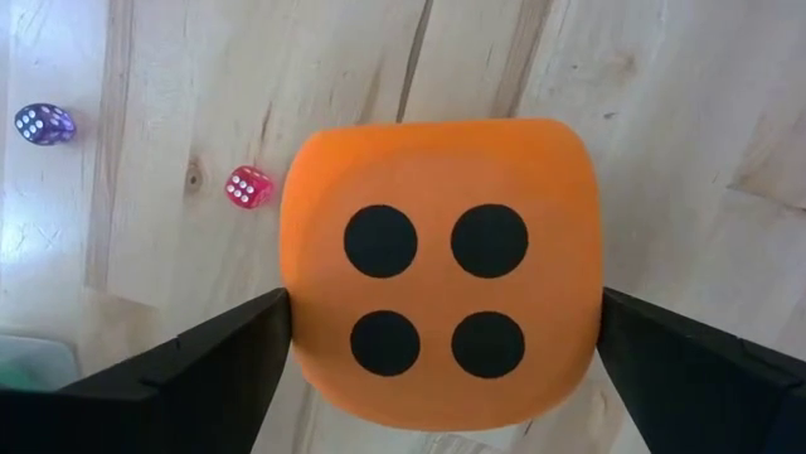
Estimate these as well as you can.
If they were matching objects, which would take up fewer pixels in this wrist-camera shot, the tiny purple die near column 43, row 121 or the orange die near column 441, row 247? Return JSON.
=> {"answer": "the tiny purple die"}
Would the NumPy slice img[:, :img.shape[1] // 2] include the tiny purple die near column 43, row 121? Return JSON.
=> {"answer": "yes"}
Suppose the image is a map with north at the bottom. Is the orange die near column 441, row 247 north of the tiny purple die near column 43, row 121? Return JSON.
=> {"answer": "yes"}
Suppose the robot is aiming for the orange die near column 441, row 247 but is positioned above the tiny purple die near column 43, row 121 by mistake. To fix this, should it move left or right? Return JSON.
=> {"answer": "right"}
